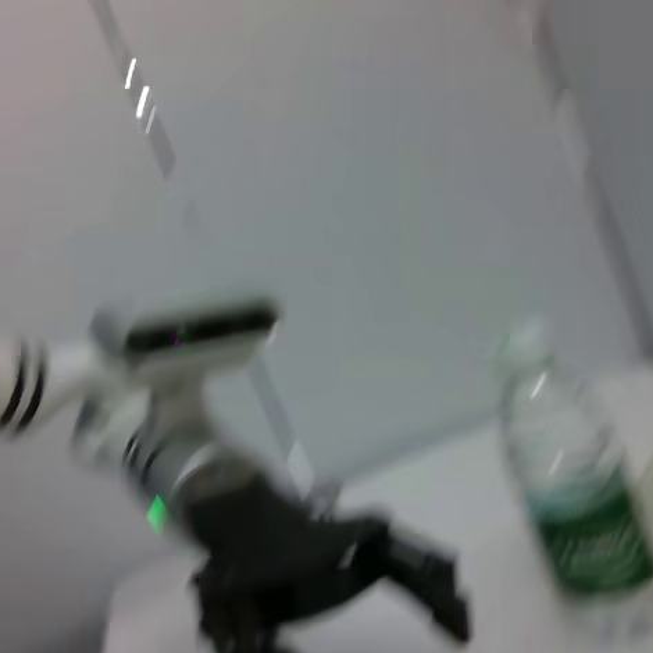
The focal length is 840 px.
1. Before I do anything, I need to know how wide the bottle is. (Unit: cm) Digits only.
5.7
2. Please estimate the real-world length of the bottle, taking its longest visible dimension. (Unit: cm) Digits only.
14.8
